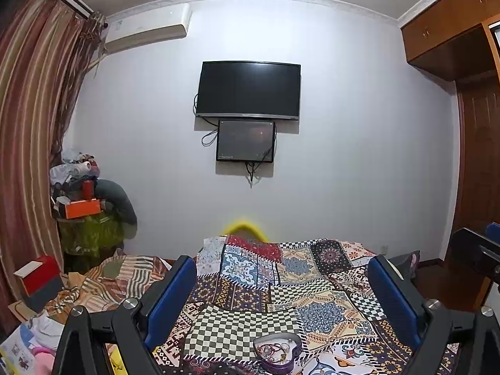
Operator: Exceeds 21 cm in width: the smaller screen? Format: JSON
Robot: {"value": true}
